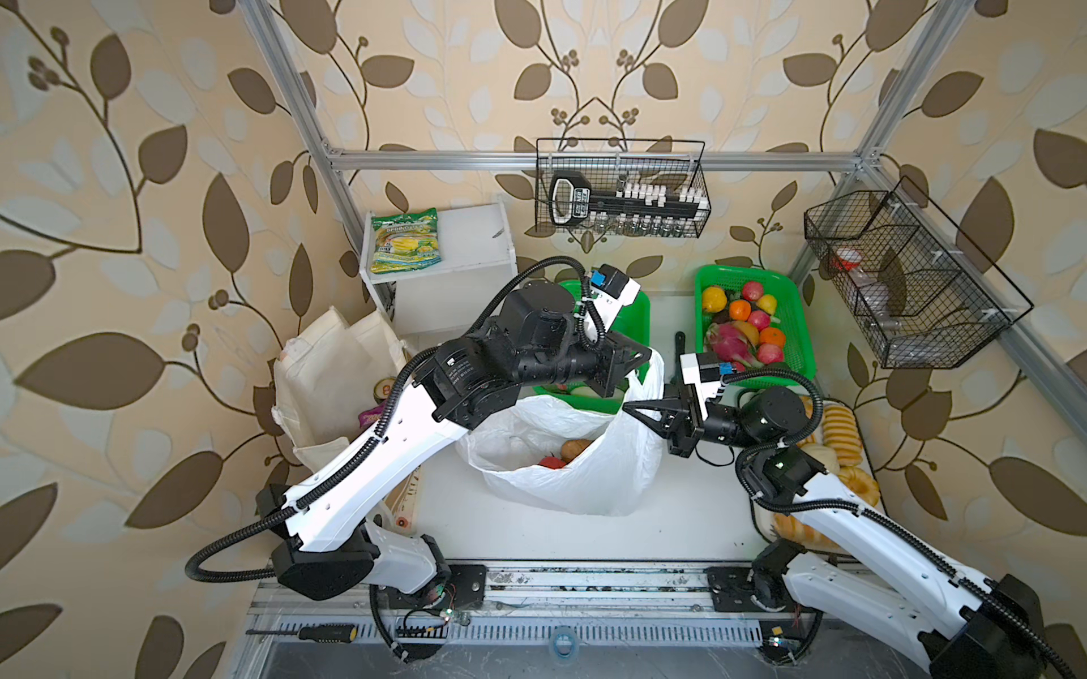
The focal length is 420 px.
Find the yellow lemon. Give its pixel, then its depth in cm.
(714, 299), 109.6 cm
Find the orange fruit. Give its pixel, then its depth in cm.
(740, 309), 110.6 cm
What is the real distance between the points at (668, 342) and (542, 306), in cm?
77.6
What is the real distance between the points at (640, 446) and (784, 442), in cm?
21.0
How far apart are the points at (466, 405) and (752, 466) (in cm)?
39.9
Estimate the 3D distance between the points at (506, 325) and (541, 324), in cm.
3.6
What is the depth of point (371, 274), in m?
0.797
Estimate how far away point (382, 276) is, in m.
0.790
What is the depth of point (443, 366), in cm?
41.2
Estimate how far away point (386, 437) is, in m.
0.398
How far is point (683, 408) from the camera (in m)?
0.568
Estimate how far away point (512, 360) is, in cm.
41.9
